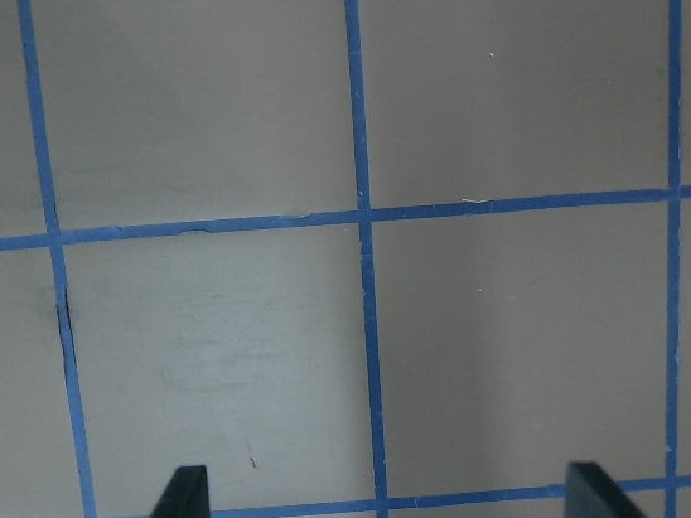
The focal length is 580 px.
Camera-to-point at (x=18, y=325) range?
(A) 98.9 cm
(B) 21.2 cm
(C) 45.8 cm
C
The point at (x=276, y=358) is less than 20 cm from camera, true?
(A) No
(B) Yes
A
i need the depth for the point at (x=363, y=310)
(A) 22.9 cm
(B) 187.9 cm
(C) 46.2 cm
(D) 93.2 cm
C
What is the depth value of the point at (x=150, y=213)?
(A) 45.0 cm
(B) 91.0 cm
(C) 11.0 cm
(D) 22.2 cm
A
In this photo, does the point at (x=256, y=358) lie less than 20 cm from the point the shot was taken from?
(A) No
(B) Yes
A
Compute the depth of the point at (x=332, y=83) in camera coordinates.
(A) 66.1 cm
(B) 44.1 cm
B
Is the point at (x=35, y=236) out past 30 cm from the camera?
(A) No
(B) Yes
B
